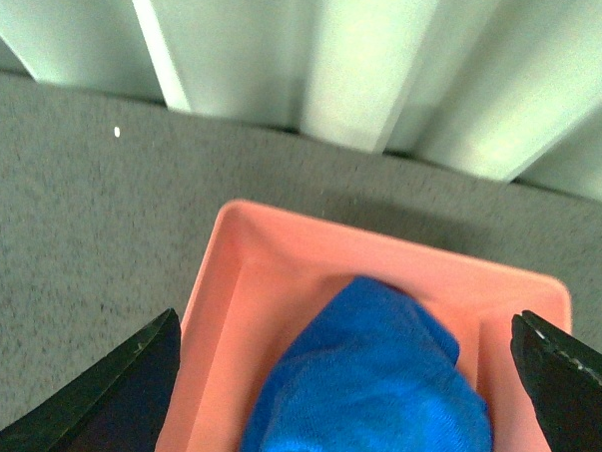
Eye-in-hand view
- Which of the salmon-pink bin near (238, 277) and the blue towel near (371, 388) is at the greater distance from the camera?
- The salmon-pink bin
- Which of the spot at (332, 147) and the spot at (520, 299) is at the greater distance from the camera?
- The spot at (332, 147)
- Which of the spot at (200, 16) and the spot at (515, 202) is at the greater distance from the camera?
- The spot at (515, 202)
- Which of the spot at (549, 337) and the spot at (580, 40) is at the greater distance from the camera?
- The spot at (580, 40)
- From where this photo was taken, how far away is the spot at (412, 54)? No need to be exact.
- 0.31 m
